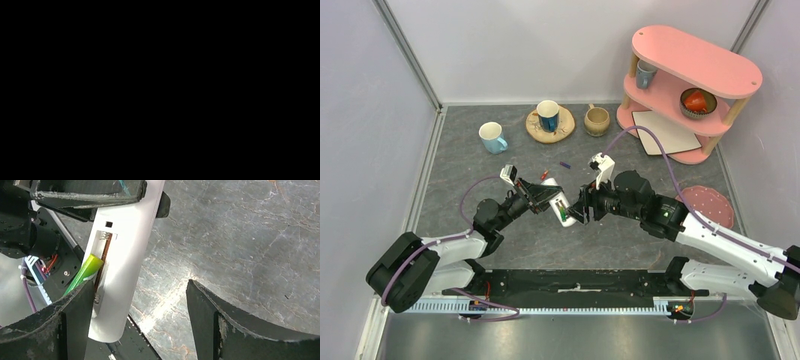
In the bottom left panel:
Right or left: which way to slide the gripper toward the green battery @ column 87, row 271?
Left

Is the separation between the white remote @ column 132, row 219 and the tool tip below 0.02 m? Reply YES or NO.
NO

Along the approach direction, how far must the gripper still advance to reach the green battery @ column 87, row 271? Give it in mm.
6 mm

